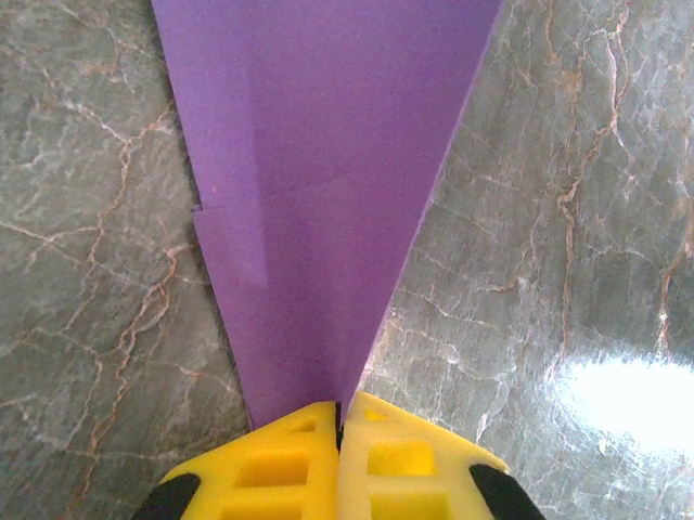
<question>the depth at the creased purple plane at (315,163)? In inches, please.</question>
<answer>3.8</answer>
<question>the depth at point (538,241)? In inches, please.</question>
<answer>5.3</answer>
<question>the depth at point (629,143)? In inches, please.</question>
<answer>6.5</answer>
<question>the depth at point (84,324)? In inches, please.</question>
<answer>3.0</answer>
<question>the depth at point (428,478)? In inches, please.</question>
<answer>2.4</answer>
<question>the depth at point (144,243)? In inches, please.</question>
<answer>3.2</answer>
